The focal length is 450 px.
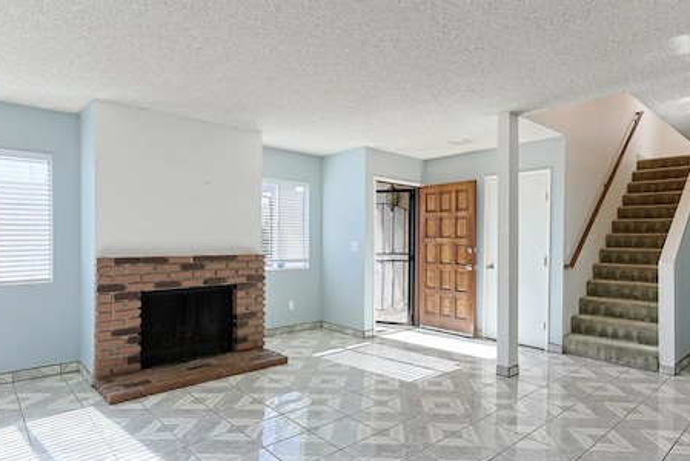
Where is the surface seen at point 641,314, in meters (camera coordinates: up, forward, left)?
(-0.95, 4.87, -3.36)

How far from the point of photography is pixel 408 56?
2.97m

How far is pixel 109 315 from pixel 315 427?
7.15ft

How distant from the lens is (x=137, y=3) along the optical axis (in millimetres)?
2431

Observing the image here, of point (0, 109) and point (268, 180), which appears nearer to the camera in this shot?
point (0, 109)

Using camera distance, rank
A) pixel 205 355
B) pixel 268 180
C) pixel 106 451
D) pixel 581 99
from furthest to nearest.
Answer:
pixel 268 180
pixel 205 355
pixel 581 99
pixel 106 451

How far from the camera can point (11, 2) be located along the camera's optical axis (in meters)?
2.46

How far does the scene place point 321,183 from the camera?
6.53m

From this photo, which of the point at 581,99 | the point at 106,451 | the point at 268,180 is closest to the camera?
the point at 106,451

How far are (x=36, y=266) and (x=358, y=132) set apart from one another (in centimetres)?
339

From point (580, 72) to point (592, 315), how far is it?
3.22m

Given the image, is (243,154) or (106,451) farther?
(243,154)

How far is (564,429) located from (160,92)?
159 inches

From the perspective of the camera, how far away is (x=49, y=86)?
3772 mm

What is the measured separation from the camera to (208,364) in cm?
440

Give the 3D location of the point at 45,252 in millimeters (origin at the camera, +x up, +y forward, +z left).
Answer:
(-213, 4366, 2753)

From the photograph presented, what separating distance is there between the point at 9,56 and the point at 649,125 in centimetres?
845

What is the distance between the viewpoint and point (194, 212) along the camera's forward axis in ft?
15.3

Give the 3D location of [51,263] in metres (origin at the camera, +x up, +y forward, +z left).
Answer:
(-0.31, 4.38, 2.71)

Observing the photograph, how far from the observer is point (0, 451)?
2.87m

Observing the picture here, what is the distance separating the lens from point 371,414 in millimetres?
3312

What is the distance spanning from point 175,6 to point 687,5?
8.60ft

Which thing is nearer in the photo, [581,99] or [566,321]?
[581,99]
